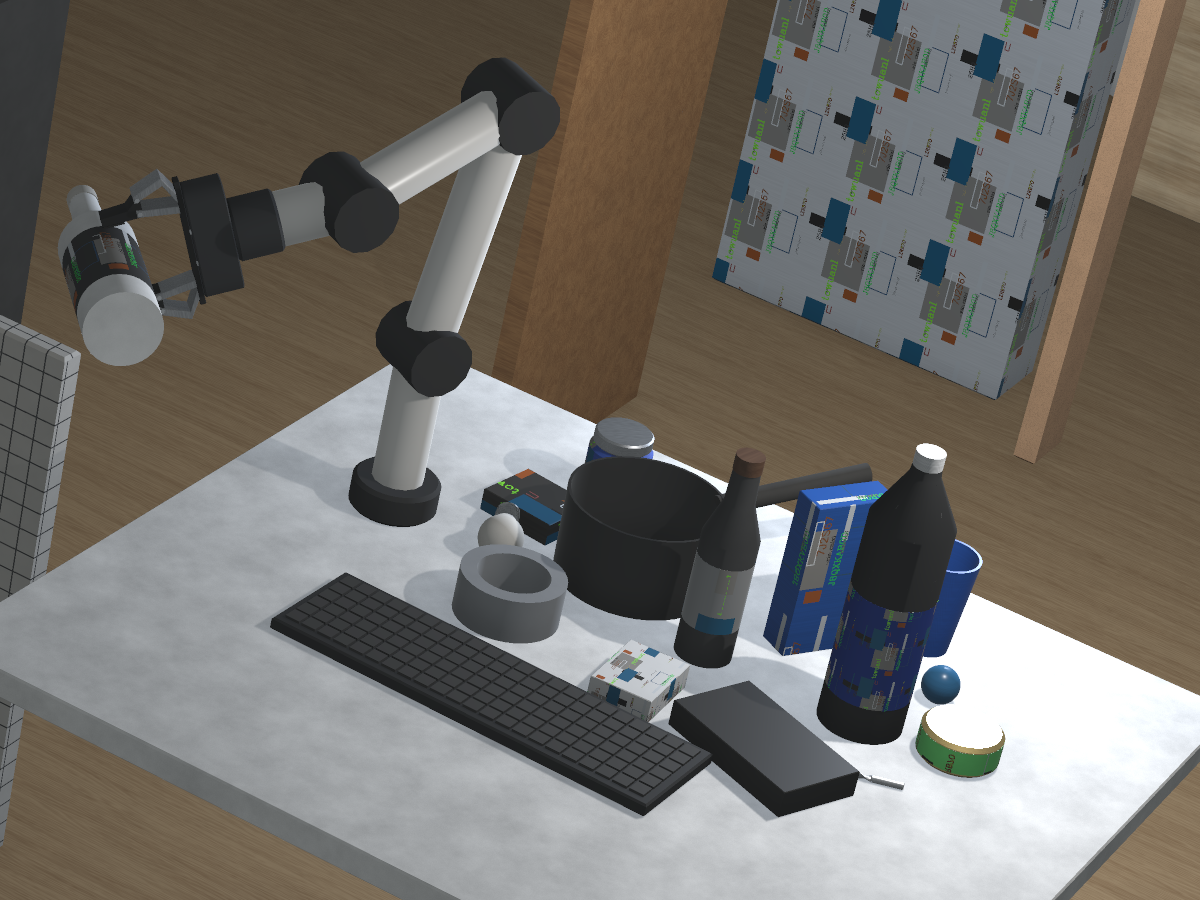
From where the camera sits, does the bottle @ <108, 284> lie nearer than the spot at <118, 801>? Reply YES or NO.
Answer:
YES
From where the camera sits, does the keyboard @ <493, 693> lie nearer than the spot at <85, 97>? Reply YES or NO.
Answer:
YES
Tell me the distance from the viewpoint to the box @ <530, 502>. Reply in plain English.
Answer:
Relative to the camera, the box @ <530, 502> sits at a depth of 4.53 m.
Does the spot at <688, 629> lie beyond 9.2 m of the camera? Reply YES or NO.
Answer:
NO
Please tell me the depth of the spot at <498, 514> as seen from the camera. Reply in plain English.
Answer:
In camera coordinates, the spot at <498, 514> has a depth of 4.48 m.
How far from the camera would you say the spot at <701, 492> is? Reply in plain English.
Answer:
In this image, the depth of the spot at <701, 492> is roughly 4.51 m.
